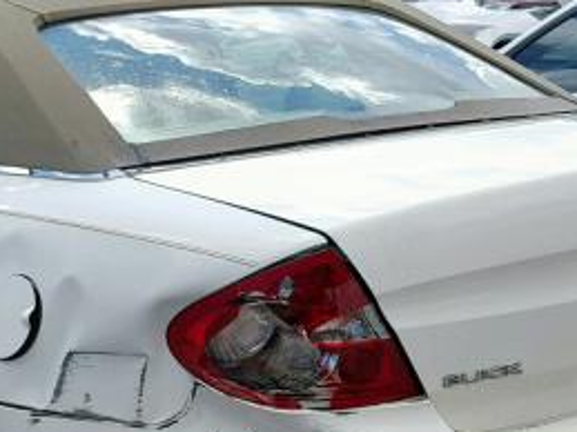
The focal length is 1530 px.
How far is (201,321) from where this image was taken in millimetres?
2525

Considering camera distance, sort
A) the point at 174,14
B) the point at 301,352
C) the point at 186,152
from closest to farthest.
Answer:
the point at 301,352, the point at 186,152, the point at 174,14

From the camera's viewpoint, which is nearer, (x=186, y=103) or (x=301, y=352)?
(x=301, y=352)

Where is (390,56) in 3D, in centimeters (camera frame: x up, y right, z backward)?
(38, 24, -369)

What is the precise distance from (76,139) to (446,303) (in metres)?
0.84

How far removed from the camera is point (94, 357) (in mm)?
2629

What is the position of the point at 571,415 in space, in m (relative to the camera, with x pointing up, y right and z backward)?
(-0.36, 0.51, -2.75)

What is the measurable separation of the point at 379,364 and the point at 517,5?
2093 cm

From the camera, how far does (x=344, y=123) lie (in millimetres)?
3182

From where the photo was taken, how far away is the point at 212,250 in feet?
8.35

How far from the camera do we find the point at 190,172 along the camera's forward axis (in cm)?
285

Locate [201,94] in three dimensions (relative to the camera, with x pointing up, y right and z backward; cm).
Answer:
(25, -18, -322)

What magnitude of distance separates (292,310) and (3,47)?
1.09 m

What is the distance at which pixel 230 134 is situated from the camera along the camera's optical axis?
3054 mm

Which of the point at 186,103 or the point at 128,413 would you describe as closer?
the point at 128,413

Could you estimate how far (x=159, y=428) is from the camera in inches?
101

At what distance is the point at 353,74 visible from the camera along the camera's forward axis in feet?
11.5

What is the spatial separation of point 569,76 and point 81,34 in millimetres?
3344

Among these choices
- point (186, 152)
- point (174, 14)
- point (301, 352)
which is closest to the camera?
point (301, 352)

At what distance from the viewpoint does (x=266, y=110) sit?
126 inches

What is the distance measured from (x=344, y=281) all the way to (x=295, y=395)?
20cm

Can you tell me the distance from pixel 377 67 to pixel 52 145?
916 mm

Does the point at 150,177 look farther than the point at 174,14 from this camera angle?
No
